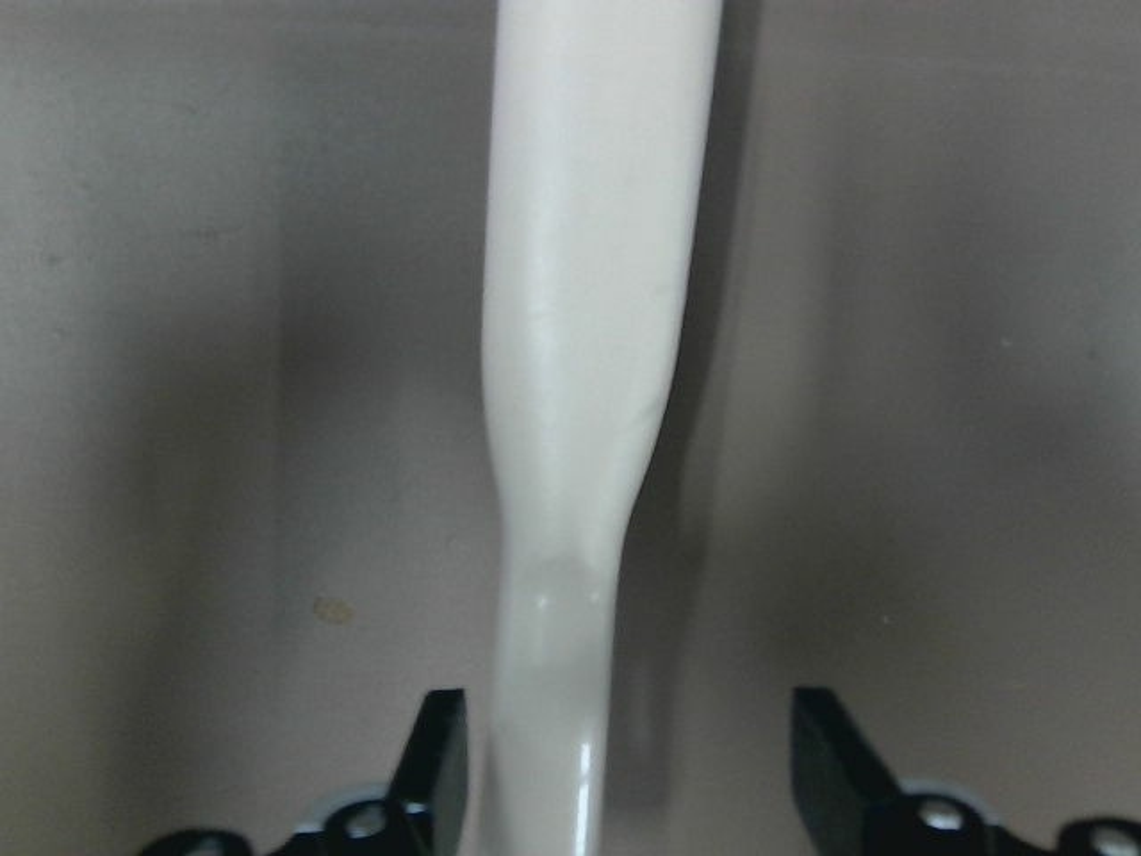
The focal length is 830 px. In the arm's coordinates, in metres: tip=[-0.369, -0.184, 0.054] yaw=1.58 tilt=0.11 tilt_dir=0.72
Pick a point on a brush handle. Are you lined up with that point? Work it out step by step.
Brush handle: at (603, 81)
Where the gripper would land: (624, 672)
Error right in the image: about -0.005 m
Error up in the image: about 0.117 m
Image right, in the arm's axes = (cos(yaw), sin(yaw)) = (cos(1.58), sin(1.58)) = (-0.009, 1.000)
Image up, in the arm's axes = (-sin(yaw), cos(yaw)) = (-1.000, -0.009)
Move = error right * image right + error up * image up = -0.005 * (-0.009, 1.000) + 0.117 * (-1.000, -0.009) = (-0.117, -0.006) m
New position = tip + move = (-0.369, -0.184) + (-0.117, -0.006) = (-0.486, -0.190) m
Distance to move = sqrt((-0.117)^2 + (-0.006)^2) = 0.117 m
Lined up (within 0.02 m)? 0.117 >= 0.02, so no
